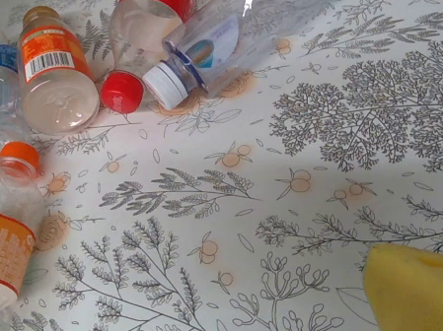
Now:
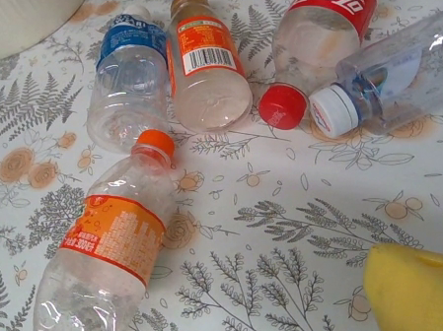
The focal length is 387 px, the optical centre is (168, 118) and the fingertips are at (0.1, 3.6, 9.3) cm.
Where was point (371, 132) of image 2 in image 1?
[206, 98]
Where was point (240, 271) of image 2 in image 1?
[108, 251]
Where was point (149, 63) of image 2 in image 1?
[0, 80]
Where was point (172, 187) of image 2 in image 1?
[39, 192]
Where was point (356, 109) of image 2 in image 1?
[181, 80]
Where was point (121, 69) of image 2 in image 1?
out of view
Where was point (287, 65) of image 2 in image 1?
[135, 57]
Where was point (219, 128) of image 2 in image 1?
[76, 126]
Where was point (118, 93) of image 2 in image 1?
out of view
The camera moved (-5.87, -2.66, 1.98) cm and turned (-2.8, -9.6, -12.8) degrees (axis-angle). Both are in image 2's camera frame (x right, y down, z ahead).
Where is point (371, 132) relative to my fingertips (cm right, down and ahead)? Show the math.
In image 1: (206, 98)
Lens distortion: small
Without the rotation = (206, 98) rotated by (2.8, 9.6, 12.8) degrees = (279, 95)
Disparity in x = 279 - 371 = -92 px
Pixels from centre = 279 - 168 = 111 px
Depth = (focal length × move right - pixels from centre × move ahead) / disparity = (387 × (-5.87) - 111 × 1.98) / (-92) = (-2271.69 - 219.78) / (-92) = -2491.47 / (-92) = 27.1 cm
Right of the camera ≈ 14.4 cm
Down from the camera ≈ 1.0 cm
From the fingertips = (right, down, depth) - fingertips = (14.4, 1.0, 27.1) - (0.1, 3.6, 9.3) = (14.3, -2.6, 17.8) cm
Between the fingers? no
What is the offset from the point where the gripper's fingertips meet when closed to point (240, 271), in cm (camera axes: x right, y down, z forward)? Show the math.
In image 1: (108, 251)
Lens distortion: small
Without the rotation = (108, 251) rotated by (2.8, 9.6, 12.8) degrees = (148, 219)
Disparity in x = 148 - 240 = -92 px
Pixels from centre = 148 - 168 = -20 px
Depth = (focal length × move right - pixels from centre × move ahead) / disparity = (387 × (-5.87) - (-20) × 1.98) / (-92) = (-2271.69 - (-39.6)) / (-92) = -2232.09 / (-92) = 24.3 cm
Right of the camera = (x - centre x) × depth / focal length = (240 - 168) × 24.3 / 387 = 4.5 cm
Down from the camera = (y - centre y) × depth / focal length = (271 - 118) × 24.3 / 387 = 9.6 cm
From the fingertips = (right, down, depth) - fingertips = (4.5, 9.6, 24.3) - (0.1, 3.6, 9.3) = (4.4, 6.0, 15.0) cm
Between the fingers? no
